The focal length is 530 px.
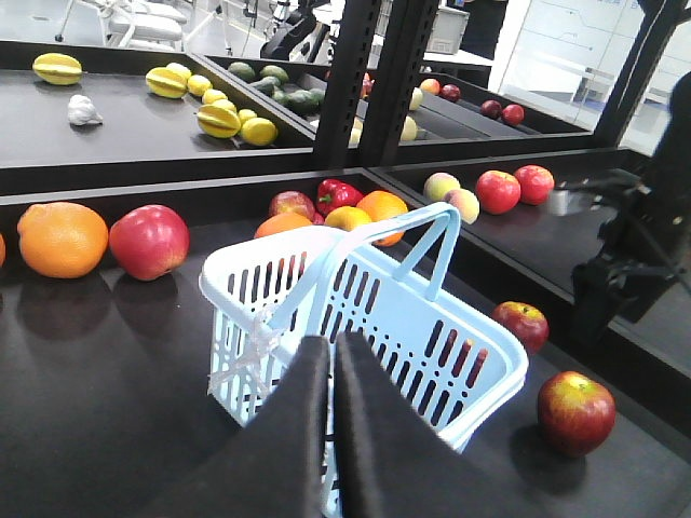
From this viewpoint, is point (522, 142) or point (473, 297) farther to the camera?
point (522, 142)

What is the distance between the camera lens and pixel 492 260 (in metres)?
0.836

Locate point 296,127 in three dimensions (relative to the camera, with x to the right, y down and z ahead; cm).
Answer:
(-7.3, -23.9, 118.2)

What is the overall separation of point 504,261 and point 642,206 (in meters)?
0.351

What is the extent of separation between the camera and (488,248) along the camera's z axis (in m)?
0.851

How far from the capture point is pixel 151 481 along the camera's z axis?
0.455 metres

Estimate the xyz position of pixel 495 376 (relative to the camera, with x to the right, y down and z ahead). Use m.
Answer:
(0.151, 0.128, 0.485)

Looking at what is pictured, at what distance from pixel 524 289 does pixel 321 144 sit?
1.510 ft

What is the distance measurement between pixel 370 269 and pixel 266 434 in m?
0.502

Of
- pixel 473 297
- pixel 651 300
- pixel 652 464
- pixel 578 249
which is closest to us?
pixel 651 300

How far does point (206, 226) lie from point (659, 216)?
0.629 metres

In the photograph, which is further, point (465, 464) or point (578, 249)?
point (578, 249)

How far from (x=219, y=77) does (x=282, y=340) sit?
1.145 metres

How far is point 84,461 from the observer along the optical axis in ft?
1.505

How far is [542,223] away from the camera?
3.866ft

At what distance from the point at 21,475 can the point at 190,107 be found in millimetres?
1062

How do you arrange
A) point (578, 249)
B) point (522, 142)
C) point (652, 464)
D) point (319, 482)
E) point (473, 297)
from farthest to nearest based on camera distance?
1. point (522, 142)
2. point (578, 249)
3. point (473, 297)
4. point (652, 464)
5. point (319, 482)

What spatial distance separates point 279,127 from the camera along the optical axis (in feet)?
4.026

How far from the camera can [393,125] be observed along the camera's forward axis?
1060 mm

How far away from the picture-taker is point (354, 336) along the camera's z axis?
11.1 centimetres

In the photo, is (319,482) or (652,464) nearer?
(319,482)

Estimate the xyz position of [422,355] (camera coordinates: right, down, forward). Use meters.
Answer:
(0.096, 0.124, 0.548)

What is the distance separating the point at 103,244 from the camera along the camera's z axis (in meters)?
0.665
